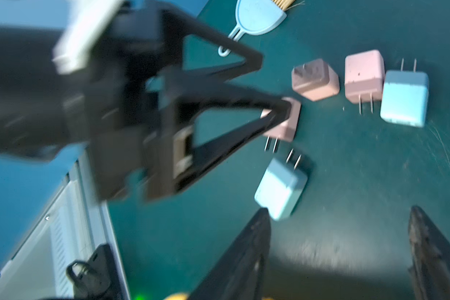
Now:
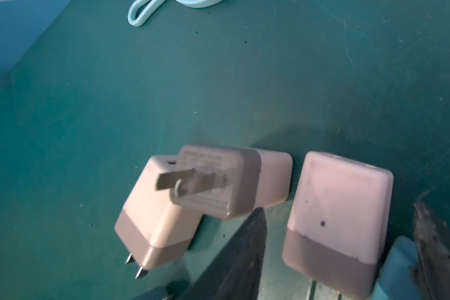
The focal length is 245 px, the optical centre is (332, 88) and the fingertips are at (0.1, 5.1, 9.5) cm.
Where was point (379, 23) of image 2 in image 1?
[362, 8]
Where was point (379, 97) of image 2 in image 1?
[370, 34]
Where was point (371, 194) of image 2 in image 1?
[374, 57]
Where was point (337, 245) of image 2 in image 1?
[366, 77]
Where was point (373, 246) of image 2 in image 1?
[379, 72]
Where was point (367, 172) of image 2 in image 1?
[370, 52]
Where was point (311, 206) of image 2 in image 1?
[352, 71]
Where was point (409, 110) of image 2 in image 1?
[383, 34]
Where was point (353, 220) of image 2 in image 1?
[370, 67]
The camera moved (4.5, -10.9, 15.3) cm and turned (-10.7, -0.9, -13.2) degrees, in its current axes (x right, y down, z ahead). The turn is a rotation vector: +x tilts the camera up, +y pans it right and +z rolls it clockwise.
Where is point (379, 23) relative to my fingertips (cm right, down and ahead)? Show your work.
In image 1: (362, 8)
Lens distortion: small, but non-square pixels can throw off triangulation
Estimated depth ≈ 14.5 cm
Right of the camera ≈ 2.8 cm
Down from the camera ≈ -3.6 cm
From the fingertips = (right, down, depth) − fingertips = (2.8, -3.6, 14.5) − (0.1, 5.1, 9.5) = (2.7, -8.7, 5.0) cm
Between the fingers? no
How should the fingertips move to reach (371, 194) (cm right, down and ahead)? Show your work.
In image 1: (374, 57)
Lens distortion: small
Corrected for the turn = (374, 57) rotated by (10.7, 0.9, 13.2) degrees = (391, 21)
Disparity in y = 21 − 194 = -173 px
Pixels from centre = 21 − 88 = -67 px
Depth = (focal length × move down − pixels from centre × move ahead) / disparity = (245 × (-10.9) − (-67) × 15.3) / (-173) = (-2670.5 − (-1025.1)) / (-173) = -1645.4 / (-173) = 9.5 cm
Right of the camera ≈ 1.5 cm
Down from the camera ≈ 3.8 cm
From the fingertips = (right, down, depth) − fingertips = (1.5, 3.8, 9.5) − (0.1, 5.1, 9.5) = (1.4, -1.3, 0.0) cm
Between the fingers? maybe
